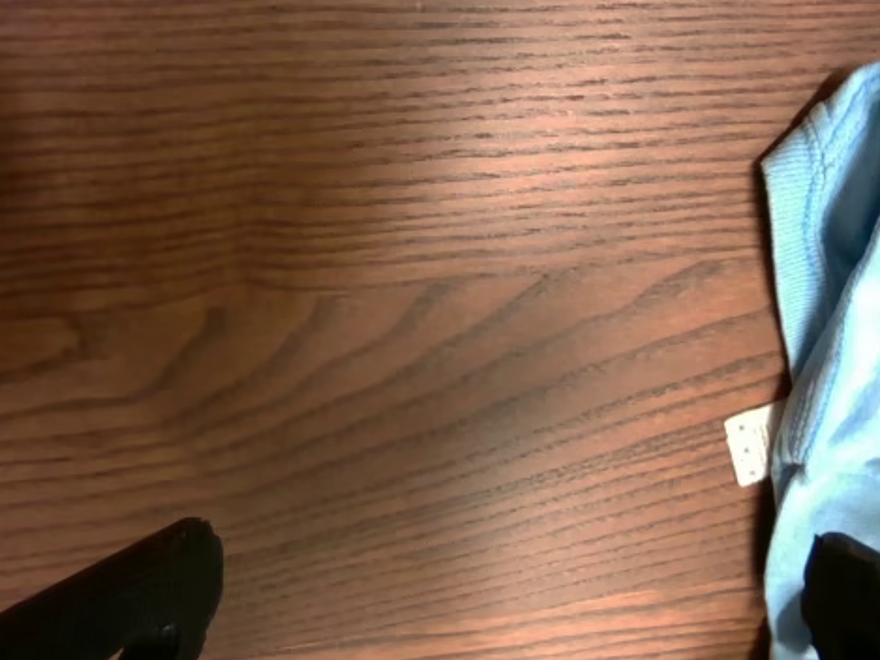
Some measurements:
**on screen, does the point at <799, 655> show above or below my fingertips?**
below

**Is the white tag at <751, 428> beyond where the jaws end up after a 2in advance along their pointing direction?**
yes

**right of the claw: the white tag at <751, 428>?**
yes

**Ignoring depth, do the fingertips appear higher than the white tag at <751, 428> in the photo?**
no

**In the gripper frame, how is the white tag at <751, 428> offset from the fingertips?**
right by 3.1in, down by 1.8in, forward by 4.0in

